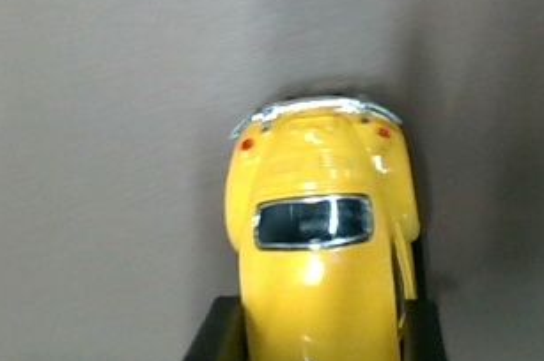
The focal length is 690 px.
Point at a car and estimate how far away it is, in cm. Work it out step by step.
Position in the image: (319, 197)
Edge pixels: (241, 296), (415, 296)
Span in pixels = 415 − 241 = 174 px
Actual span ≈ 3.9 cm
Depth = focal length × actual span ÷ span in pixels = 690 × 3.9 ÷ 174 = 15.5 cm
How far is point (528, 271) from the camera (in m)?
0.186
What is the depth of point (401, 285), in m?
0.155
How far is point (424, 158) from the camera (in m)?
0.182
